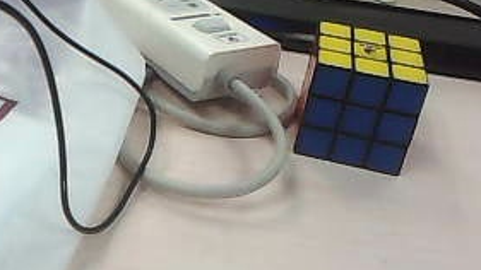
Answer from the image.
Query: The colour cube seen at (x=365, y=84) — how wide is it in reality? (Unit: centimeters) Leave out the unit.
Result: 6.0
